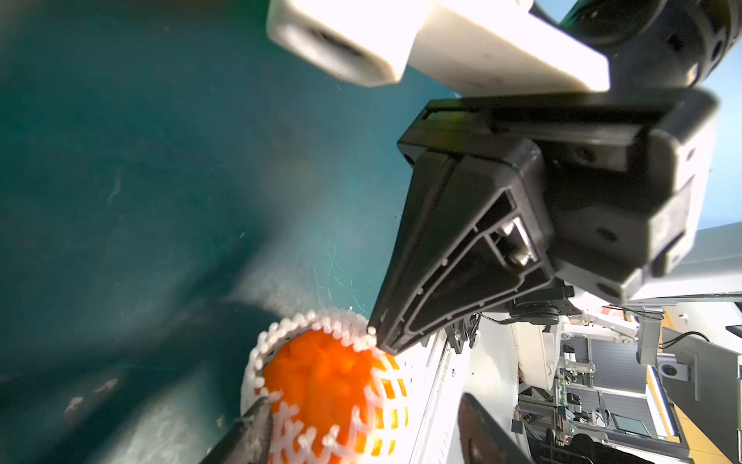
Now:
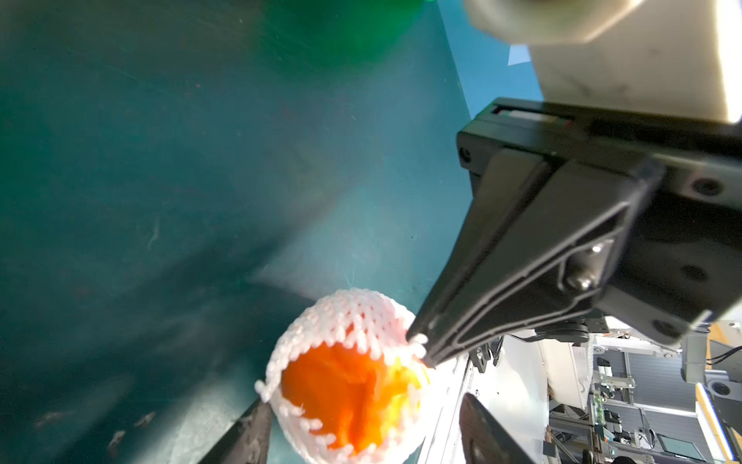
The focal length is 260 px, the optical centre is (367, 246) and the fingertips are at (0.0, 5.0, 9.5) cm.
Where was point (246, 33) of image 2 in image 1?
out of view
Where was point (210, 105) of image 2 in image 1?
[181, 54]
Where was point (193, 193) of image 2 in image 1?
[160, 148]
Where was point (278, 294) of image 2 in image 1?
[255, 264]
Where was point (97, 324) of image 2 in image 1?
[47, 281]
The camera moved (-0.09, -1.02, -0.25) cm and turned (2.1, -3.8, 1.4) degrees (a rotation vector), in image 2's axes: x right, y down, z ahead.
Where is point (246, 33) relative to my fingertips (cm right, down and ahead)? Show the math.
Match in image 1: out of view, so can't triangulate
Depth by eye ≈ 15.7 cm
Right of the camera ≈ -7.3 cm
Down from the camera ≈ -12.1 cm
Offset = (right, down, depth) − fingertips = (-7.3, -12.1, 15.7) − (0.0, 5.0, 9.5) = (-7.3, -17.1, 6.2) cm
Between the fingers? no
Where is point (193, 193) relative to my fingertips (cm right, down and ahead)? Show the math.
Match in image 1: (160, 148)
Lens distortion: small, but non-square pixels can throw off triangulation
Depth by eye ≈ 12.4 cm
Right of the camera = (x − centre x) × depth / focal length = (193 − 367) × 12.4 / 260 = -8.3 cm
Down from the camera = (y − centre y) × depth / focal length = (193 − 246) × 12.4 / 260 = -2.5 cm
Offset = (right, down, depth) − fingertips = (-8.3, -2.5, 12.4) − (0.0, 5.0, 9.5) = (-8.3, -7.5, 2.9) cm
Between the fingers? no
